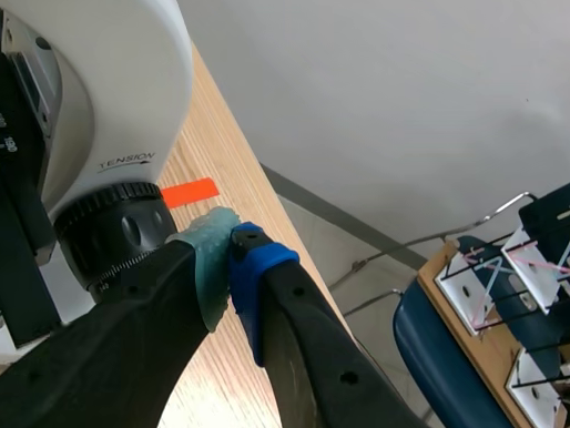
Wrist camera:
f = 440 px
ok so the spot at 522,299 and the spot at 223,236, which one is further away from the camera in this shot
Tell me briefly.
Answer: The spot at 522,299, I'd say.
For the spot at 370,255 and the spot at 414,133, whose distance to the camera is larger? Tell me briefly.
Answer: The spot at 370,255 is deeper.
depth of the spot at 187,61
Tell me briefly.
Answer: 6.2 inches from the camera.
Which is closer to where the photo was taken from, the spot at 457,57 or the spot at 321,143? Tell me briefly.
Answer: The spot at 457,57 is nearer the lens.
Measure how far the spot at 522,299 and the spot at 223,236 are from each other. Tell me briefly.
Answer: Straight line: 46.8 inches.
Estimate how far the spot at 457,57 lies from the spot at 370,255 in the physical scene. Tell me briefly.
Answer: Approximately 31.6 inches.
